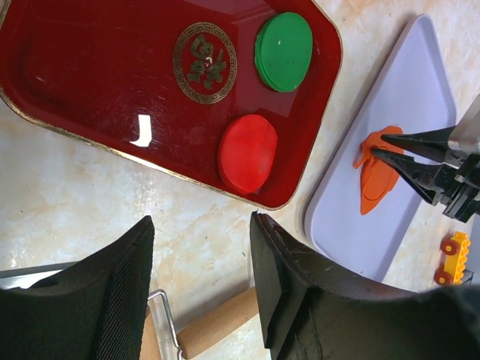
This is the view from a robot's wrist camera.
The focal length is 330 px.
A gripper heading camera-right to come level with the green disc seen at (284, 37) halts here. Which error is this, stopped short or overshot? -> stopped short
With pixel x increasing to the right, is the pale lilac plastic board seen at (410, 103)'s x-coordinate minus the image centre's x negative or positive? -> positive
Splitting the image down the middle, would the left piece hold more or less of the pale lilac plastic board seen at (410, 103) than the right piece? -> less
